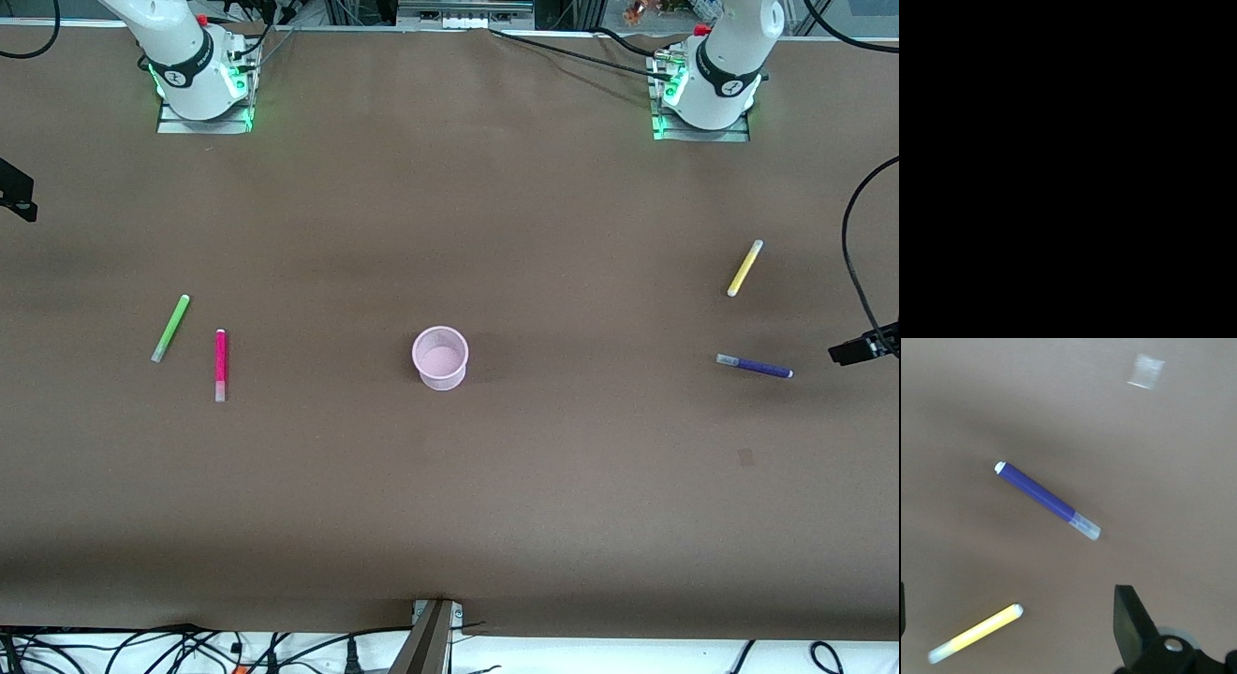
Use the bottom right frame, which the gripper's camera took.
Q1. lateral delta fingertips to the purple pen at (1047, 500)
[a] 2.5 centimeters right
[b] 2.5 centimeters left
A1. a

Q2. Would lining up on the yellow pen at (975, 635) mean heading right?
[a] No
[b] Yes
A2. a

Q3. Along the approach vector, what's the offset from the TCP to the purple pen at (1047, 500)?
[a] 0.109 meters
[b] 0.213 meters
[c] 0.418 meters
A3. b

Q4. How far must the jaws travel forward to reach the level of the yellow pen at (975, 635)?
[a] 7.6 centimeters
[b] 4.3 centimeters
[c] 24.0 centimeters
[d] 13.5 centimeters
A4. c

